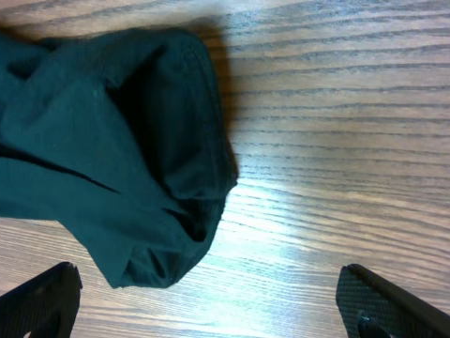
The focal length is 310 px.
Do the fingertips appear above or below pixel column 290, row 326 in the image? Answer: above
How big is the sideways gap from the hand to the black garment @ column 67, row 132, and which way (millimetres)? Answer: 89 left
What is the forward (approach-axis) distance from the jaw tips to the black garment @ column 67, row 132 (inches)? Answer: 4.3
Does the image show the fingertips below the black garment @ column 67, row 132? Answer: yes
